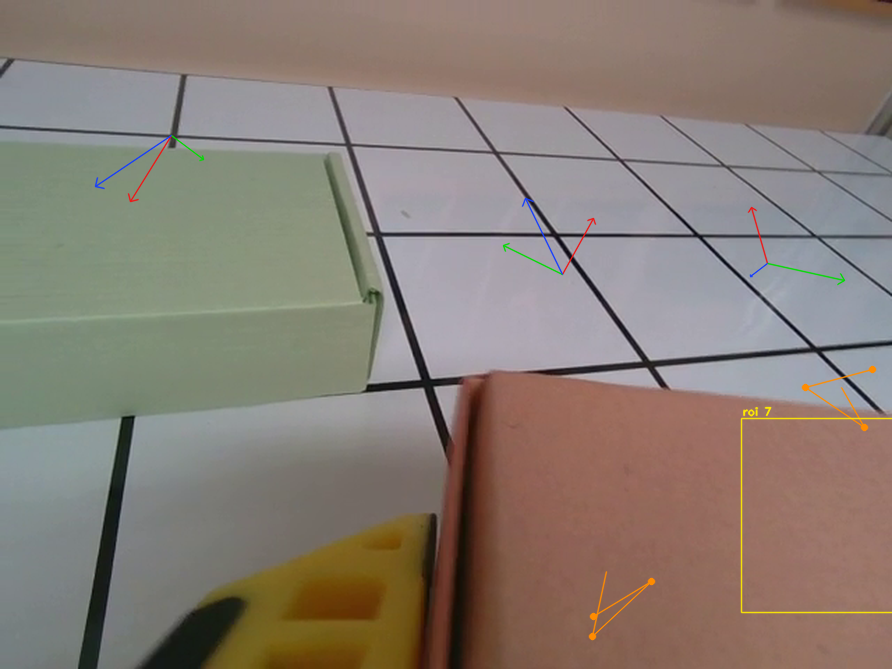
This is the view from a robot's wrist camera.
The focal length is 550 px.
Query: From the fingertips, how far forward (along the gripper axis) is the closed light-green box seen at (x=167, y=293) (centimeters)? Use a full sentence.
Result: Projected onto the approach axis, the distance from the fingertips to the closed light-green box seen at (x=167, y=293) comes to 8.0 centimetres.
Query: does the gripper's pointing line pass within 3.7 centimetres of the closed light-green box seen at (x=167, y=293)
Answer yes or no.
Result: no
